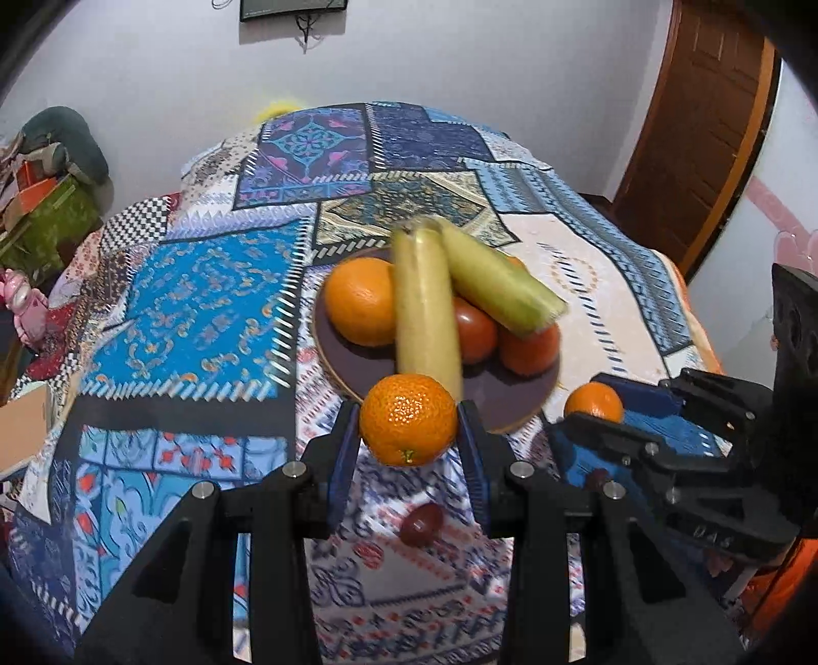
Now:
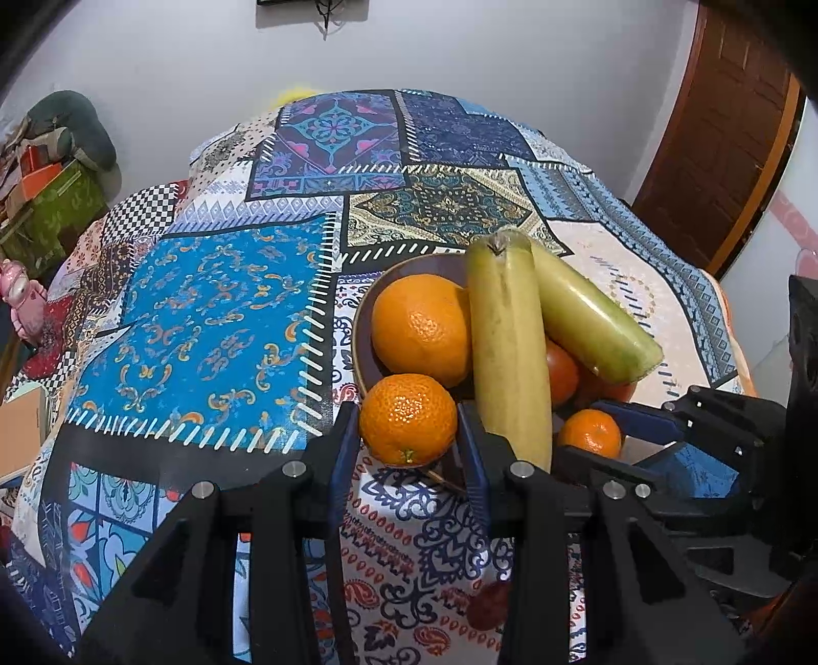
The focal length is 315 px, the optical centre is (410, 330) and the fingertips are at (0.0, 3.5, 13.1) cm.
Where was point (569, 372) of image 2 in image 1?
[487, 330]
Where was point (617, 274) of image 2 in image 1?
[560, 256]
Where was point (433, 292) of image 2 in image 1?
[371, 270]
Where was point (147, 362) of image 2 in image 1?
[152, 340]
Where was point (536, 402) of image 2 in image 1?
[444, 348]
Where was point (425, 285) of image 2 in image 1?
[365, 265]
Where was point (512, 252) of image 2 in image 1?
[421, 232]
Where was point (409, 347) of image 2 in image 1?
[350, 310]
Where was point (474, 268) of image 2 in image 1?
[393, 247]
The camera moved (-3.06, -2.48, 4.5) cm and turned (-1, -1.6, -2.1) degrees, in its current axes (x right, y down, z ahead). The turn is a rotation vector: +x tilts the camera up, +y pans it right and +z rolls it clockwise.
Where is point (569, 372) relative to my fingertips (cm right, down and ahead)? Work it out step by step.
Same point in image 1: (487, 330)
Lens distortion: too large to triangulate
Depth: about 14.9 cm
Right of the camera: about 8.4 cm
Down from the camera: about 2.2 cm
From the fingertips = (right, down, depth) - fingertips = (8.4, 2.2, 14.9) - (0.0, 3.5, 13.1) = (8.4, -1.3, 1.8) cm
Between the fingers? no
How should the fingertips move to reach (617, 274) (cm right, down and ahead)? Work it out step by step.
Same point in image 1: (560, 256)
Lens distortion: too large to triangulate
Depth: about 26.5 cm
Right of the camera: about 21.0 cm
Down from the camera: about -5.7 cm
From the fingertips = (right, down, depth) - fingertips = (21.0, -5.7, 26.5) - (0.0, 3.5, 13.1) = (21.0, -9.2, 13.4) cm
Between the fingers? no
